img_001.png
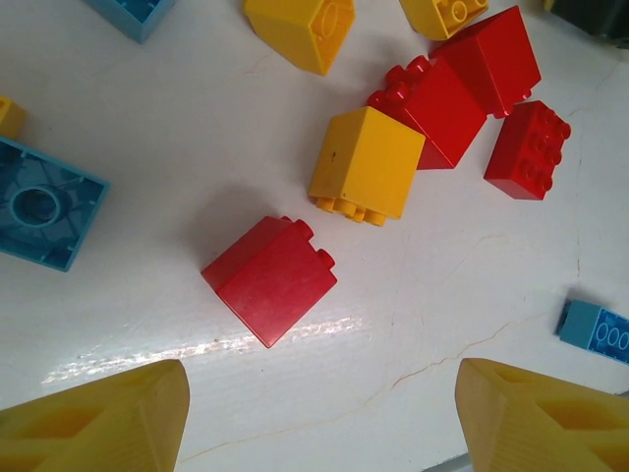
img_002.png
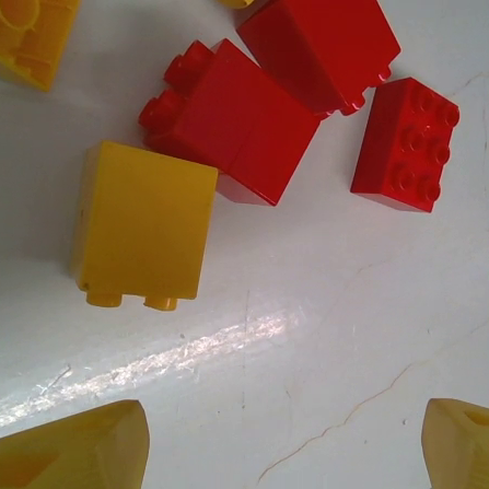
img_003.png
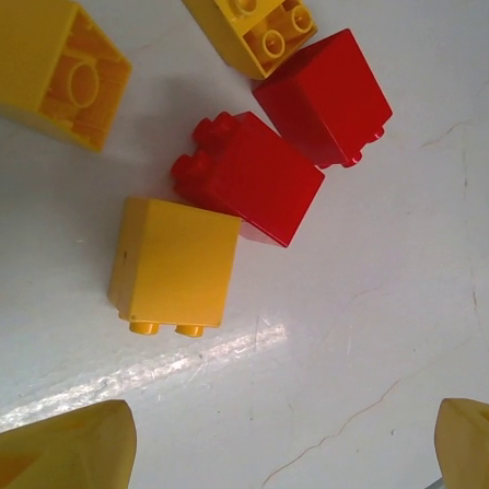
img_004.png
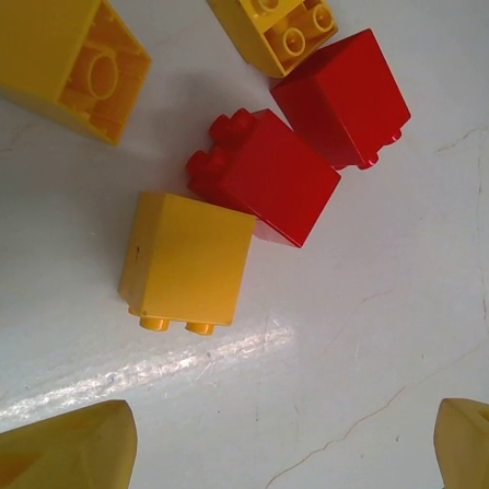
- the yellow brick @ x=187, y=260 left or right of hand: Left.
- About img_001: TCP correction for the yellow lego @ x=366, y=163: Right: 18 mm and up: 31 mm.
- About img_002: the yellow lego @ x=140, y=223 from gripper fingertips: 62 mm.
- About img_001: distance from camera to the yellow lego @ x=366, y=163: 155 mm.
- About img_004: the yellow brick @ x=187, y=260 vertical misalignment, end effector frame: Up: 14 mm.
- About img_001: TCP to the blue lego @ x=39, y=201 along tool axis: 43 mm.
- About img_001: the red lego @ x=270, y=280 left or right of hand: Left.
